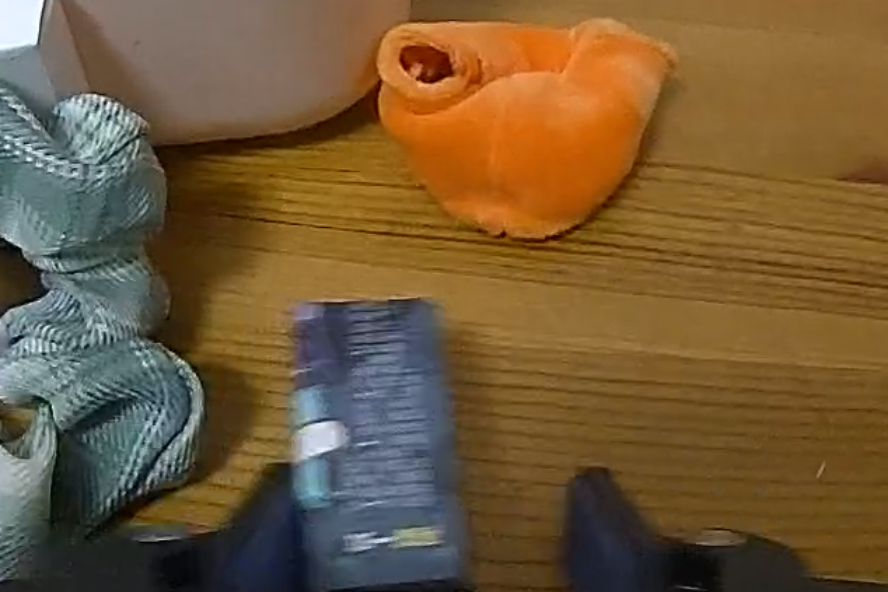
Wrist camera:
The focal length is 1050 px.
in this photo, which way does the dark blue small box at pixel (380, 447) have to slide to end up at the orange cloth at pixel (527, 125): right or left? right
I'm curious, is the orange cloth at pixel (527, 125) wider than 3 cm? yes
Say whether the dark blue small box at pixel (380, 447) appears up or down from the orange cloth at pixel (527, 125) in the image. down
